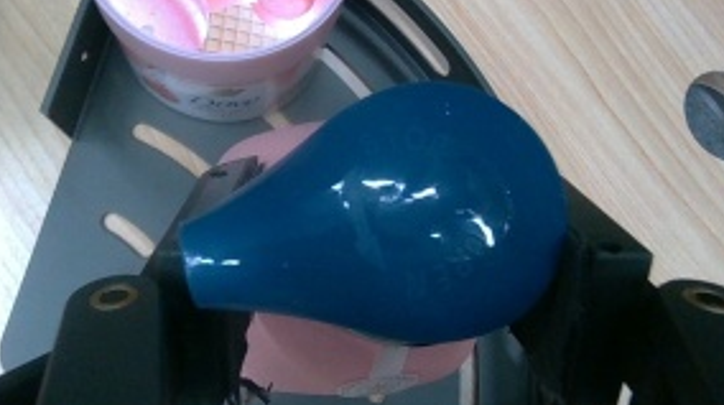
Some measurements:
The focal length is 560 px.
### Determine the length of the glossy dark blue pear-shaped bulb at column 391, row 238. A rough figure will do. Reply in plain English.
Probably 2 inches.

### teleop here, will the glossy dark blue pear-shaped bulb at column 391, row 238 fit between the pads at 3 inches open?
yes

